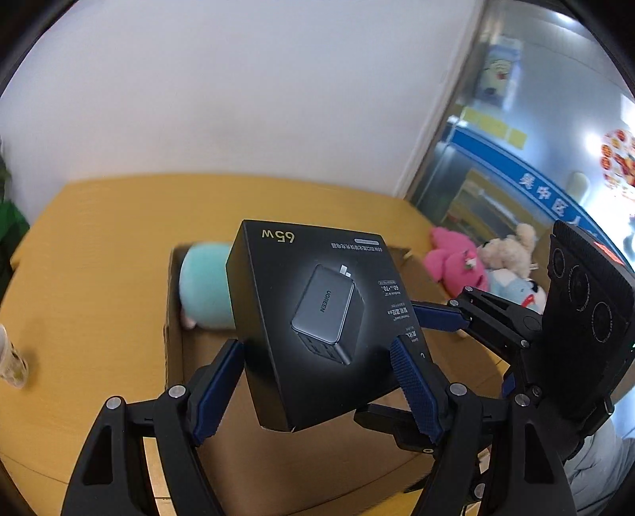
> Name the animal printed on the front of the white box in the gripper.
The box is black and shows a charger, not an animal.
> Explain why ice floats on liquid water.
Ice floats because water expands as it freezes, making ice less dense than liquid water.
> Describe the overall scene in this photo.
A black two-fingered gripper is in front of a yellow-orange table, with a black 65W charger box between its blue-padded fingers. Behind it is an open cardboard box with a light blue item inside, and several soft toys sit off to the right. A pale wall and a glass panel with a blue strip of white lettering are in the background.
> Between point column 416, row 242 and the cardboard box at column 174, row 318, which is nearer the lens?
The cardboard box at column 174, row 318.
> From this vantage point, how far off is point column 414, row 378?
3 in.
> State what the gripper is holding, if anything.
The gripper is holding a black retail box with a charger pictured on it.
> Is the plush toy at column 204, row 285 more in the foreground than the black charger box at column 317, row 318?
Nope.
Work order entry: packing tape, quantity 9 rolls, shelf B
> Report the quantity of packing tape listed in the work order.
The work order lists 9 rolls of packing tape.
